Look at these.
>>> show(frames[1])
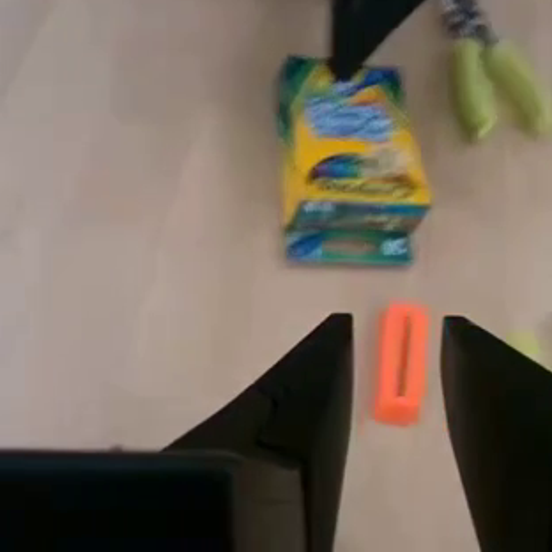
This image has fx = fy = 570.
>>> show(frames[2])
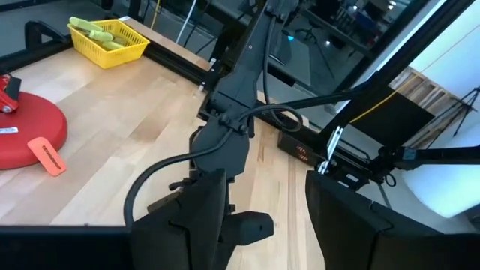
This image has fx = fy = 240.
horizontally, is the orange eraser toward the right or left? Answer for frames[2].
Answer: Left.
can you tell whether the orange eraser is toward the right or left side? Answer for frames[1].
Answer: Right.
